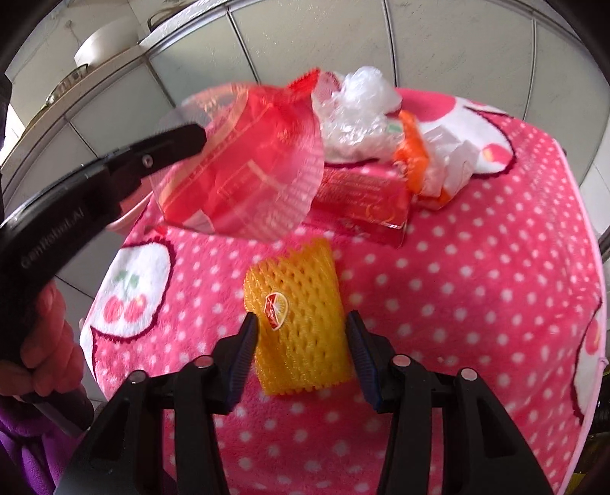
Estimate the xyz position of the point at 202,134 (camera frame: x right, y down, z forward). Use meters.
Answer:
(-0.050, -0.062, 0.097)

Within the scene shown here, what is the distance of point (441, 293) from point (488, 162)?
5.46 inches

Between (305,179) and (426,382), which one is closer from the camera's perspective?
(426,382)

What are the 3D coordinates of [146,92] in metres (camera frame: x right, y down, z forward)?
(-0.540, -0.571, 0.517)

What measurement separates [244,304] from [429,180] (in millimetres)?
130

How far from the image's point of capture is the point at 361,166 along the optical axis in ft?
0.60

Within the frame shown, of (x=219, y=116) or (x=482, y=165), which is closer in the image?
(x=219, y=116)

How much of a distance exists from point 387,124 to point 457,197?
0.08 m

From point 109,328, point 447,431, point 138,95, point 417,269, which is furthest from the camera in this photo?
point 138,95

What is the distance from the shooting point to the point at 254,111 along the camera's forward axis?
9.4 centimetres

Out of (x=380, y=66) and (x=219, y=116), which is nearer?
(x=219, y=116)

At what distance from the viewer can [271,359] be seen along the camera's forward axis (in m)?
0.11

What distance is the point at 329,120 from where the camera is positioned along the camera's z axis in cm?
18.1

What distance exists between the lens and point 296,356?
0.11 meters

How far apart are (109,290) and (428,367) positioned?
28.4 centimetres

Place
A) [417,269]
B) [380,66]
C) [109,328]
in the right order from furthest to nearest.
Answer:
[380,66] > [109,328] > [417,269]

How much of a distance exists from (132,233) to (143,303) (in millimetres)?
93

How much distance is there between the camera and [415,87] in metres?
0.43

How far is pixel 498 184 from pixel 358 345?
0.17 meters

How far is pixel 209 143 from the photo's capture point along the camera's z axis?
0.325 feet

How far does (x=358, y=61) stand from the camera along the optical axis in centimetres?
41.9

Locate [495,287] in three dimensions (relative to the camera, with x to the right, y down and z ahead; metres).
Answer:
(0.117, 0.018, 0.107)

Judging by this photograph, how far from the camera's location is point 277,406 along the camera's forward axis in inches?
4.27
